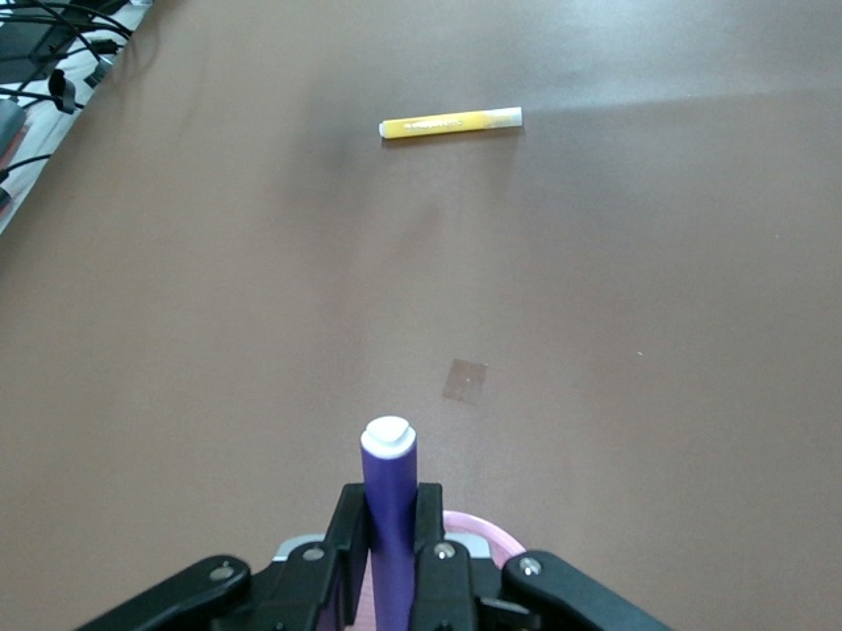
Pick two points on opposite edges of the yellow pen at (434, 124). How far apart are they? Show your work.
Real size ≈ 13.2 cm
Edge pixels: (379, 130), (522, 116)
Apparent size = sqrt((522 - 379)^2 + (130 - 116)^2) = 144 px
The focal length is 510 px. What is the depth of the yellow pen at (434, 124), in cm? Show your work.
Depth = focal length * real size / apparent size = 510 * 13.2 / 144 = 46.8 cm
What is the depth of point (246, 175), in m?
0.488
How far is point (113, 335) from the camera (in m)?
0.405
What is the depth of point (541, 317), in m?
0.356
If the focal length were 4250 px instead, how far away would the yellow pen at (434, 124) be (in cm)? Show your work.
Depth = focal length * real size / apparent size = 4250 * 13.2 / 144 = 389.6 cm
